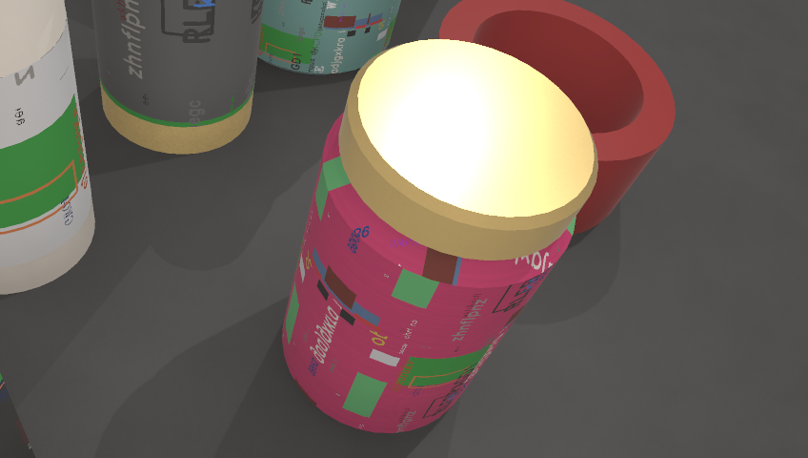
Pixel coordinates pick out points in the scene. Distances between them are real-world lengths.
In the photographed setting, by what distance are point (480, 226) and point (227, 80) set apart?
15.0cm

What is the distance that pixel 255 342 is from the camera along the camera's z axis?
0.238 metres

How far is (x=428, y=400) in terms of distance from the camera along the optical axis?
0.208 metres

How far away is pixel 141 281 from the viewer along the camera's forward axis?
241 millimetres

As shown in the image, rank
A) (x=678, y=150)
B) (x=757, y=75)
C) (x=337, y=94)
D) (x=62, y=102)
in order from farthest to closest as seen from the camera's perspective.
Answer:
(x=757, y=75) → (x=678, y=150) → (x=337, y=94) → (x=62, y=102)

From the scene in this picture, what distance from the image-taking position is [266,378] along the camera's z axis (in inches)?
9.10

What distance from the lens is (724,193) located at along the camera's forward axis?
0.349 meters

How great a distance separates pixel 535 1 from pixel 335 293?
20.1 centimetres

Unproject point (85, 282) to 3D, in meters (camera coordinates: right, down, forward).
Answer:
(-0.106, 0.018, 0.236)

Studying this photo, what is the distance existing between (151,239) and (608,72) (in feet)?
0.688

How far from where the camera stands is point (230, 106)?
272mm

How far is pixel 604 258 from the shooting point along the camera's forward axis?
0.991ft

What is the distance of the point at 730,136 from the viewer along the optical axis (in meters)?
0.380

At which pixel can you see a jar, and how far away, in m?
[430,228], 0.149 m

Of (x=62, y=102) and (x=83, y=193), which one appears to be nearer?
(x=62, y=102)

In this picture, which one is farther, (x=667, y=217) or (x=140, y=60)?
(x=667, y=217)

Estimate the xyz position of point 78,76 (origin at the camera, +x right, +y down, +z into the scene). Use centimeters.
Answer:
(-13.3, -6.2, 29.0)

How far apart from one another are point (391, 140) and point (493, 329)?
60mm
